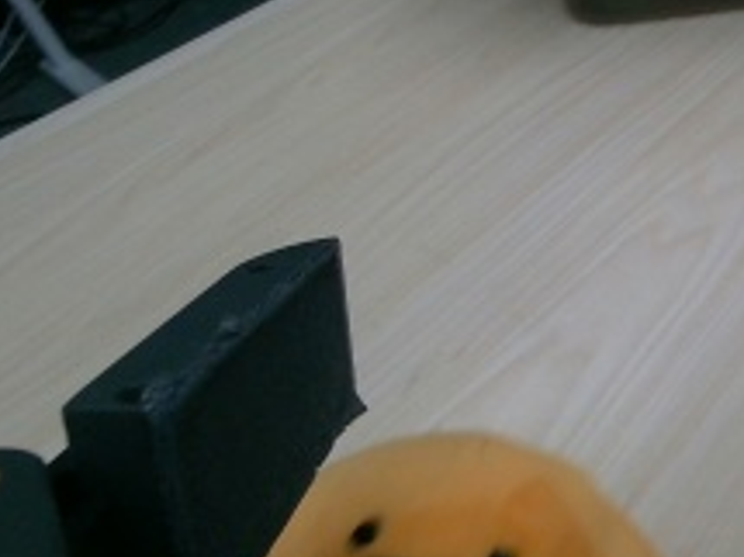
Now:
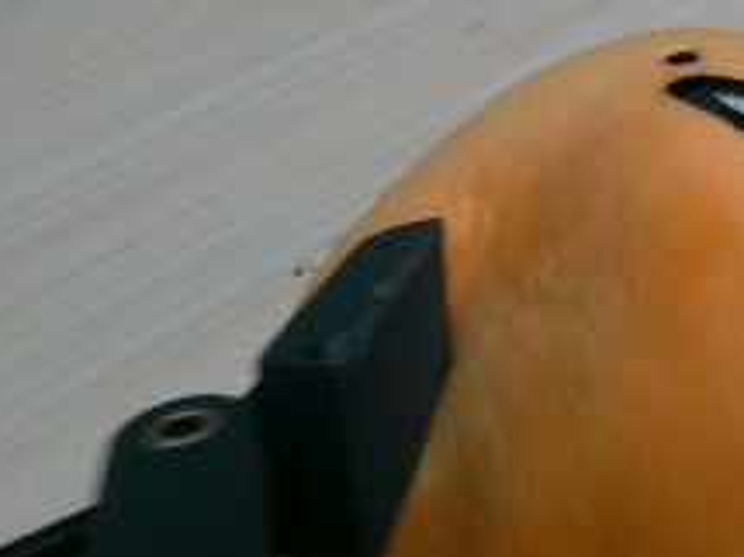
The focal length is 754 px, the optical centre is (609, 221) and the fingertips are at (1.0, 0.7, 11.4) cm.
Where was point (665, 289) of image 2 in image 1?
out of view
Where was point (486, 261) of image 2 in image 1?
out of view
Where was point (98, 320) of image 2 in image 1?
out of view
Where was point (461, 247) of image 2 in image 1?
out of view
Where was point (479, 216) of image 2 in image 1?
out of view
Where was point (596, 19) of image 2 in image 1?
[440, 275]
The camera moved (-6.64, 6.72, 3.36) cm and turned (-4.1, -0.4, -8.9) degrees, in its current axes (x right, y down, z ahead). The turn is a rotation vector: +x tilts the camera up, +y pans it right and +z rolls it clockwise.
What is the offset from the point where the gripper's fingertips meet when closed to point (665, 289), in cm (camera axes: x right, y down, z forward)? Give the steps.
In image 1: out of view, so can't triangulate
Depth by eye ≈ 9.3 cm
Right of the camera = (x - centre x) · depth / focal length = (665 - 609) · 9.3 / 754 = 0.7 cm
Down from the camera = (y - centre y) · depth / focal length = (289 - 221) · 9.3 / 754 = 0.8 cm
Offset = (right, down, depth) - fingertips = (0.7, 0.8, 9.3) - (1.0, 0.7, 11.4) = (-0.3, 0.1, -2.1) cm
Between the fingers? yes
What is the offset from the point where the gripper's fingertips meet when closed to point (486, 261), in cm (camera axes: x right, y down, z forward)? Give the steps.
In image 1: out of view, so can't triangulate
Depth by eye ≈ 10.0 cm
Right of the camera = (x - centre x) · depth / focal length = (486 - 609) · 10.0 / 754 = -1.6 cm
Down from the camera = (y - centre y) · depth / focal length = (261 - 221) · 10.0 / 754 = 0.5 cm
Offset = (right, down, depth) - fingertips = (-1.6, 0.5, 10.0) - (1.0, 0.7, 11.4) = (-2.6, -0.2, -1.4) cm
Between the fingers? maybe
